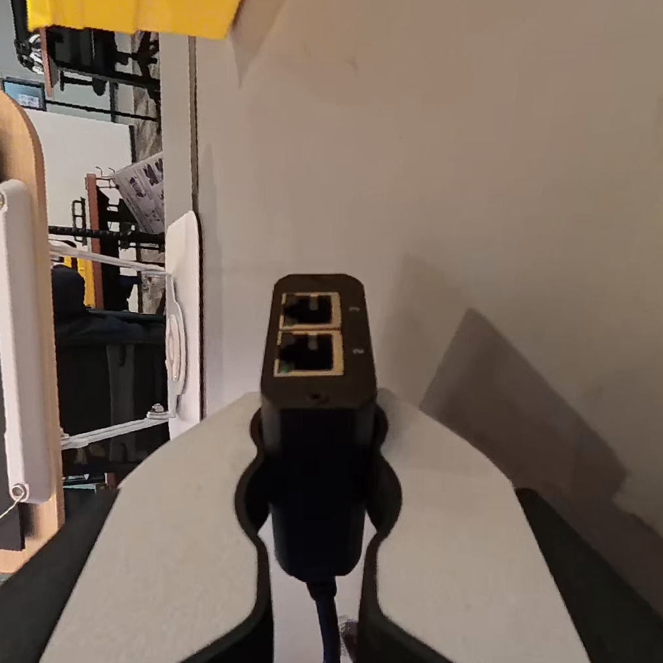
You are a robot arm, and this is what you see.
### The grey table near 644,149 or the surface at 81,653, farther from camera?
grey table near 644,149

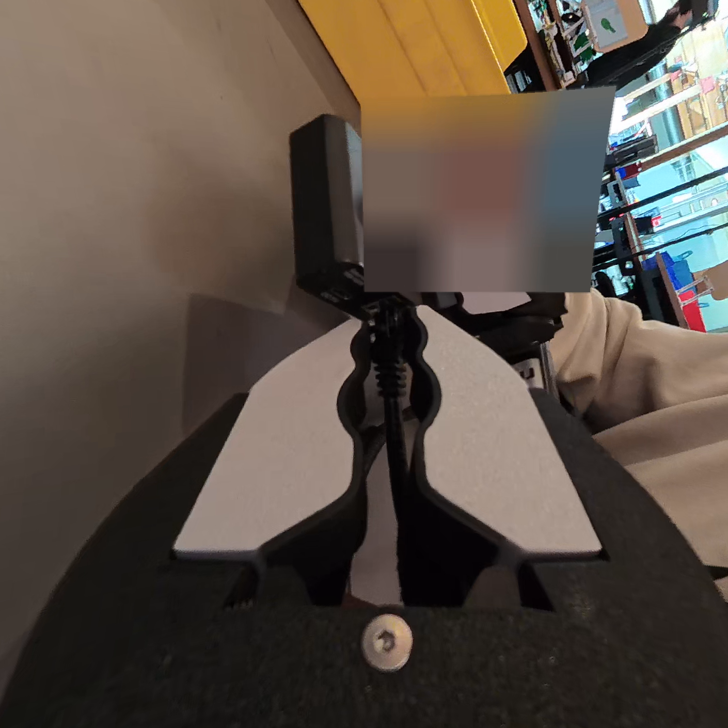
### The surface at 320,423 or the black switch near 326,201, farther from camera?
black switch near 326,201

